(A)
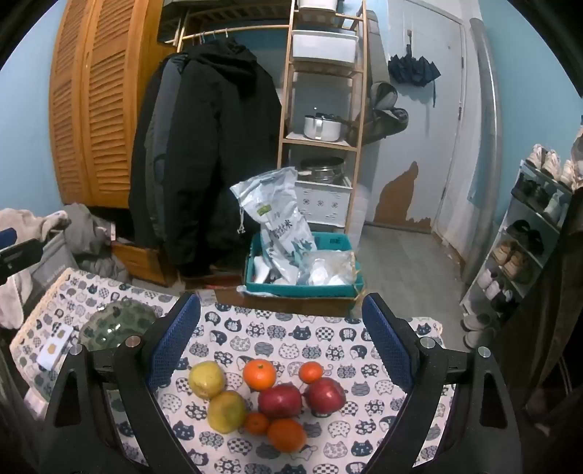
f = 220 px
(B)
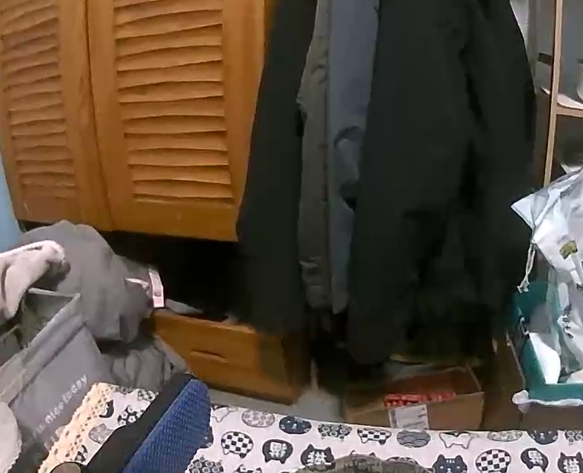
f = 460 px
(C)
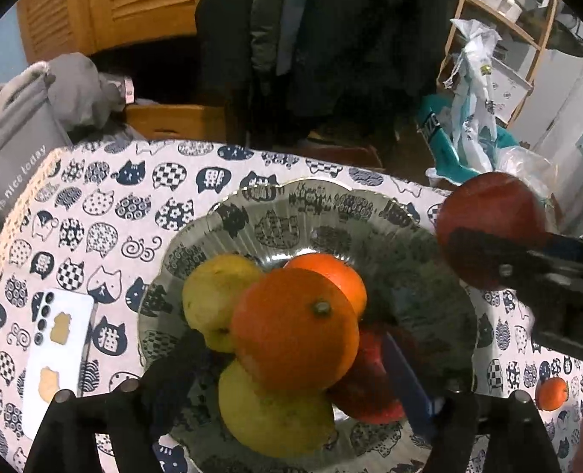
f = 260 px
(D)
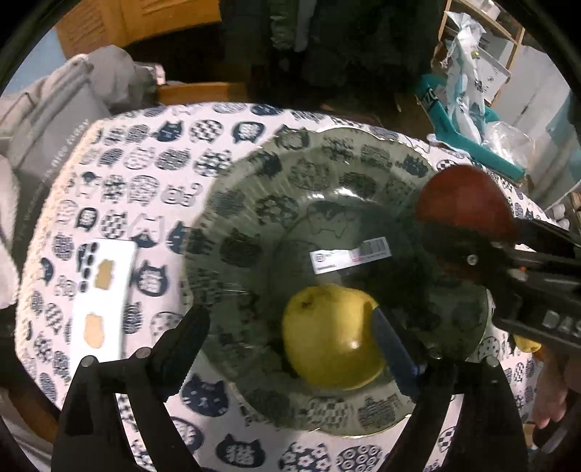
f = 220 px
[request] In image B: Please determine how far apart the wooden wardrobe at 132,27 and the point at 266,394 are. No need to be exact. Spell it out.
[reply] thirty-three inches
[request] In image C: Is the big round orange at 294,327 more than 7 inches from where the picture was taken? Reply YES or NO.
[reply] NO
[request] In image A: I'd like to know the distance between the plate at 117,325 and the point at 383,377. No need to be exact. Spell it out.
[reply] twenty-five inches
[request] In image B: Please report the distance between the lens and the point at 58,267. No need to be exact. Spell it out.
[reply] thirty inches
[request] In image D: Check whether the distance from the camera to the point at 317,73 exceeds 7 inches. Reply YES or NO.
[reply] YES
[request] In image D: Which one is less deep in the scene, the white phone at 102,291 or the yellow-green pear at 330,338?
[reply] the yellow-green pear
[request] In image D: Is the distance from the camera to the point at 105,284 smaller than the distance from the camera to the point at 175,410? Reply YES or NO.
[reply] NO
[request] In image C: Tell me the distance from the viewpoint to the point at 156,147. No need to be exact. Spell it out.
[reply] eleven inches
